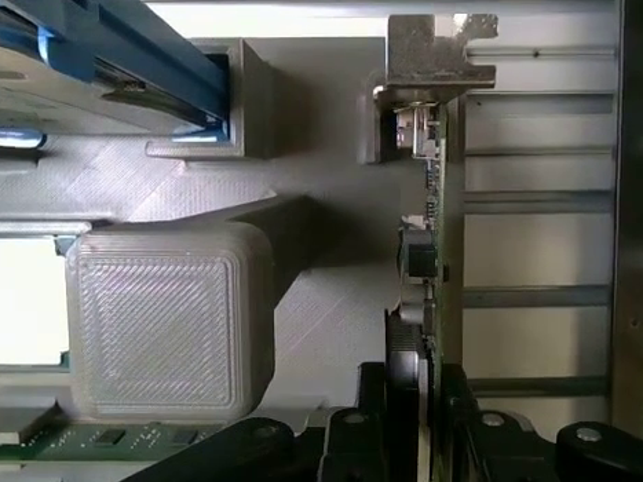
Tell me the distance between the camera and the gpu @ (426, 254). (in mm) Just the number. 145
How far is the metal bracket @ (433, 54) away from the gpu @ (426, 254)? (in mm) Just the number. 65
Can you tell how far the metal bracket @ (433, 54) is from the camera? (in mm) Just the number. 91
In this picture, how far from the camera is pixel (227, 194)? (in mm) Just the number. 220
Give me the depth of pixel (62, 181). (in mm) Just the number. 227
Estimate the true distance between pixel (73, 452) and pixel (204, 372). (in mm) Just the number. 168
